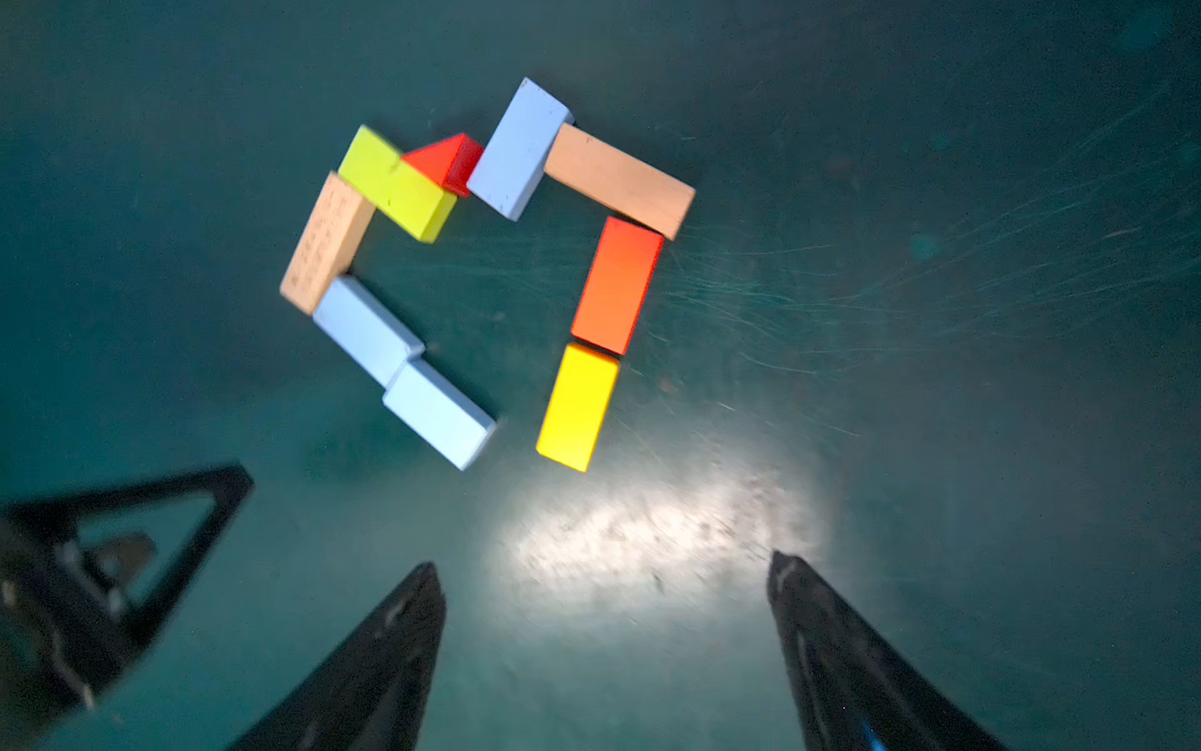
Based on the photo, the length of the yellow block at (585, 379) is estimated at 0.06 m.
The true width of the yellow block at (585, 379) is 0.03 m.
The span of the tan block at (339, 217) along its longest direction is 0.07 m.
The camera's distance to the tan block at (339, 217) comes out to 0.24 m.
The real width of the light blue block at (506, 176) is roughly 0.03 m.
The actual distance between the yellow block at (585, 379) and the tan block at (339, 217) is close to 0.17 m.
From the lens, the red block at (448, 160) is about 0.22 m away.
